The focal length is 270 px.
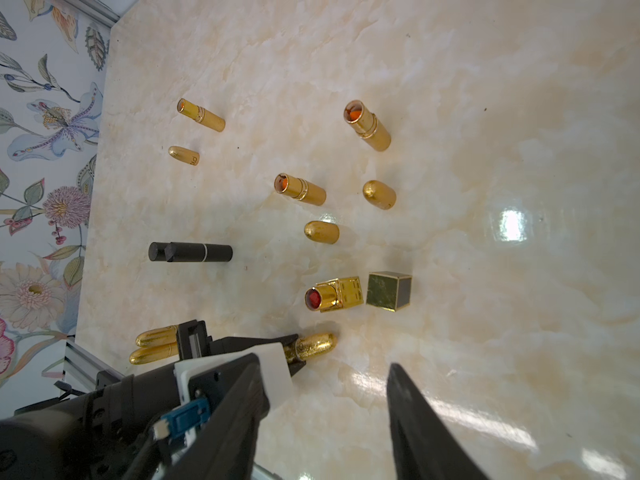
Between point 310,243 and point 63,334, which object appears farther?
point 63,334

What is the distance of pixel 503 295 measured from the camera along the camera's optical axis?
0.604 feet

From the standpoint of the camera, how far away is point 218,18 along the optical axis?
396 millimetres

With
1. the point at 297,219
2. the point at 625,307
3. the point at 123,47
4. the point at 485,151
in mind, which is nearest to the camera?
the point at 625,307

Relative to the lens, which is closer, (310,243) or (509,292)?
(509,292)

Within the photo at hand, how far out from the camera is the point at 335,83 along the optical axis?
0.891ft

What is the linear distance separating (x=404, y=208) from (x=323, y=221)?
7.2 cm

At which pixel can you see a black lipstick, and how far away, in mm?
(192,253), 299 mm

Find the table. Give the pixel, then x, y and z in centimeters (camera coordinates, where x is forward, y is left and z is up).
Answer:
(529, 124), at (18.1, -14.5, 7.5)

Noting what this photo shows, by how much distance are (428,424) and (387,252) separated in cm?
16.7

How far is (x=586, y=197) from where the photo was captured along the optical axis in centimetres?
16.3

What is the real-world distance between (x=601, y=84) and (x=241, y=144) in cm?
33.3

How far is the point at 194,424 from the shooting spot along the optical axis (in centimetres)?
14.2

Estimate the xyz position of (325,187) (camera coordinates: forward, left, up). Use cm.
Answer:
(27.1, -0.5, 5.1)

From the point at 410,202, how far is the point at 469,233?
5.0 cm

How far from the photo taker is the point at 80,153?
647 mm

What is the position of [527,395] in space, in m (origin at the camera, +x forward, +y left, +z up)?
(0.175, -0.134, -0.093)

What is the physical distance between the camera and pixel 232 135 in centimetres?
35.7

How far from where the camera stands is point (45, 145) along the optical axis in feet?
1.960
